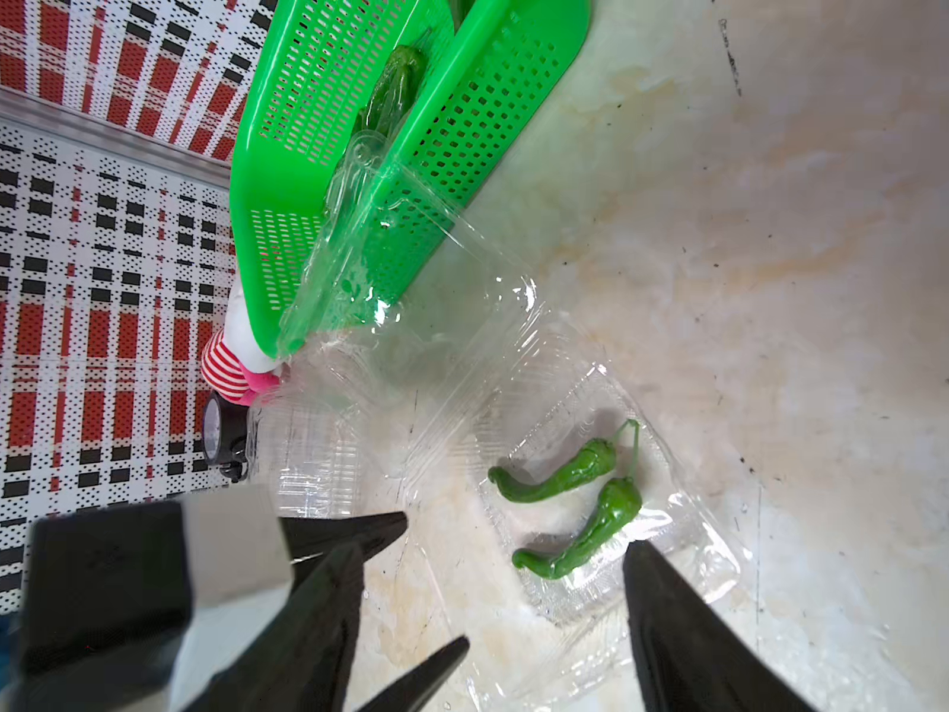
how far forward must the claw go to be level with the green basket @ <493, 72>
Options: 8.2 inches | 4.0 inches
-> 8.2 inches
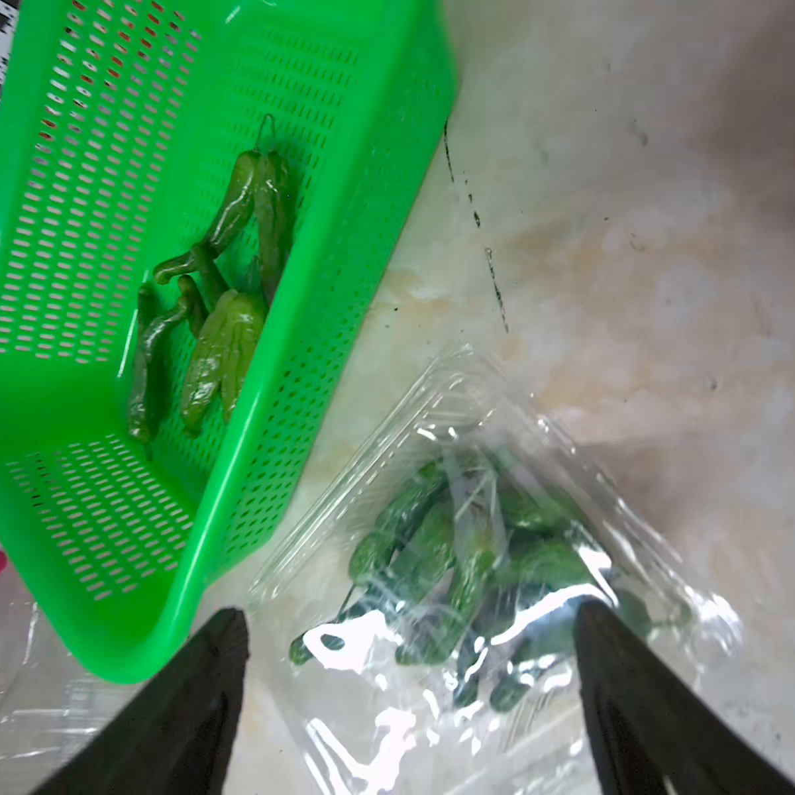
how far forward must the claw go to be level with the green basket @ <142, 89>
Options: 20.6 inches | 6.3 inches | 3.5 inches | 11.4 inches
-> 11.4 inches
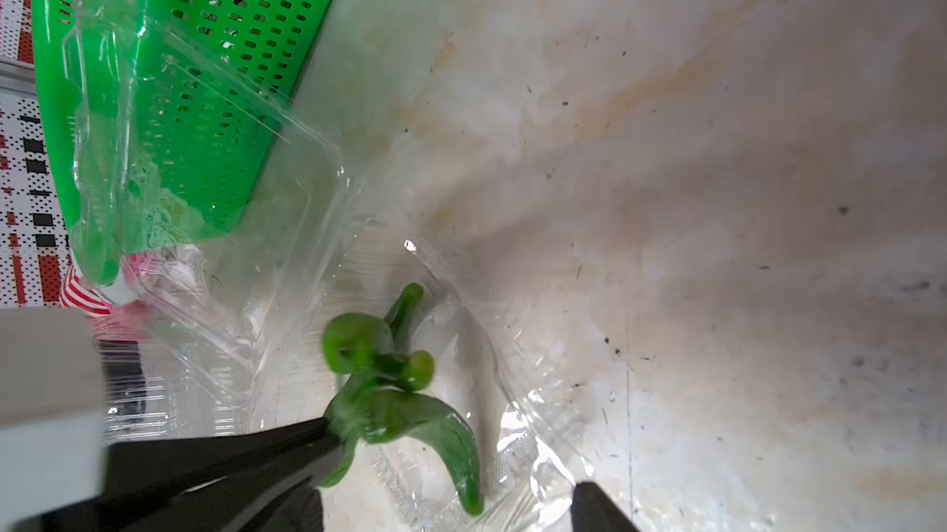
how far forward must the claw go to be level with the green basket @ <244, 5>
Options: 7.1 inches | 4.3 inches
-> 7.1 inches
